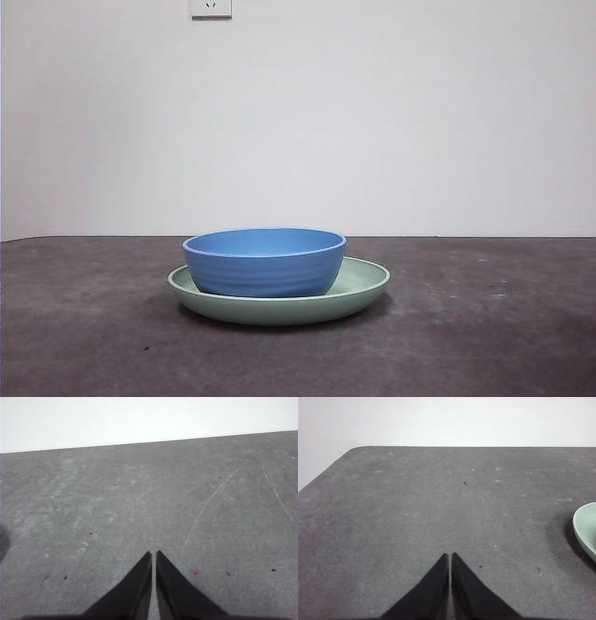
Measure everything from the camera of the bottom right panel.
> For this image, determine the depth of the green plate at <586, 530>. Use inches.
about 13.1 in
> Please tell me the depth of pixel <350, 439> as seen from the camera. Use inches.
about 26.5 in
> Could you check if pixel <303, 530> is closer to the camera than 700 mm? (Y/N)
Y
